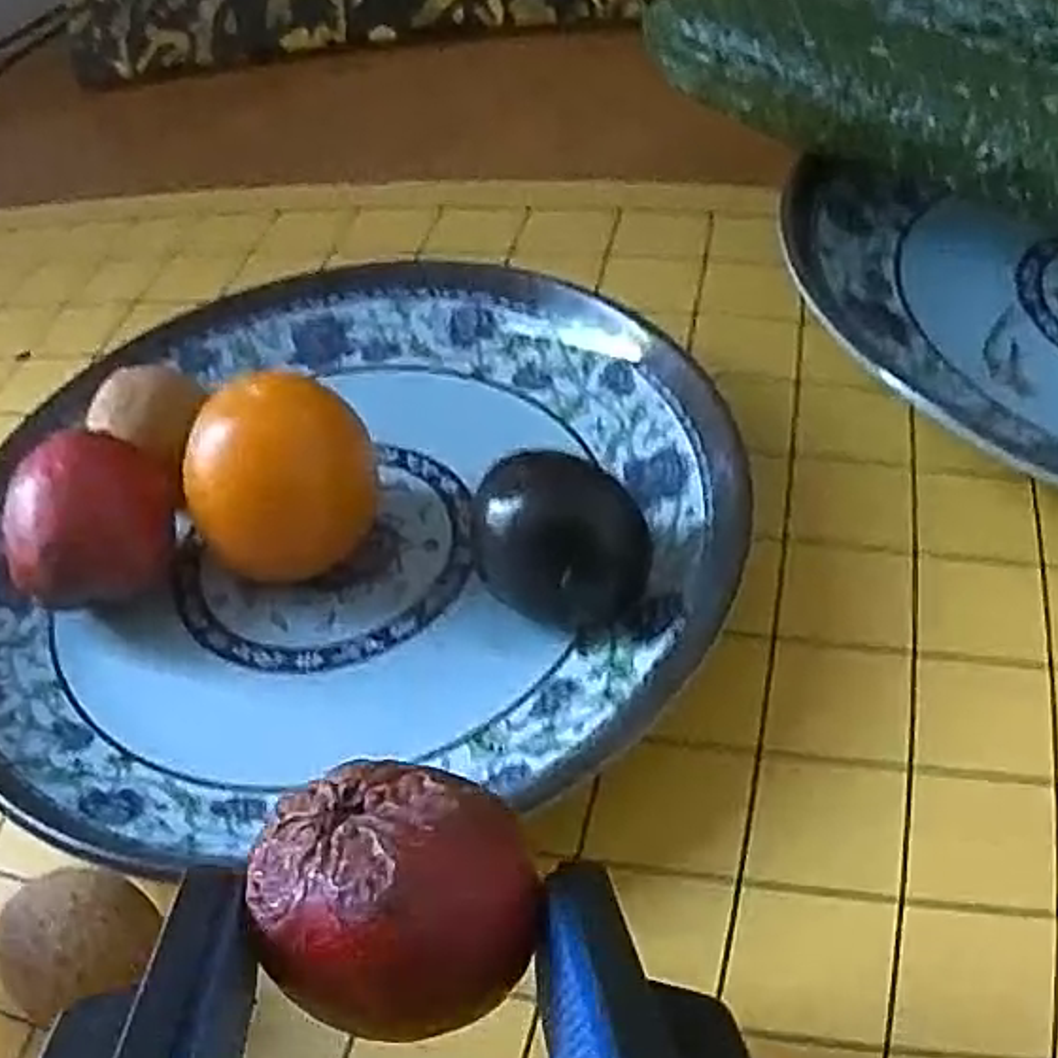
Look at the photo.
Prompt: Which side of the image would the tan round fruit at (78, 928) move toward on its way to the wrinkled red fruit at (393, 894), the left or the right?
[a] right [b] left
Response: [a] right

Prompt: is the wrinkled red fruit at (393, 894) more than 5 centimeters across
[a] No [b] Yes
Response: [a] No

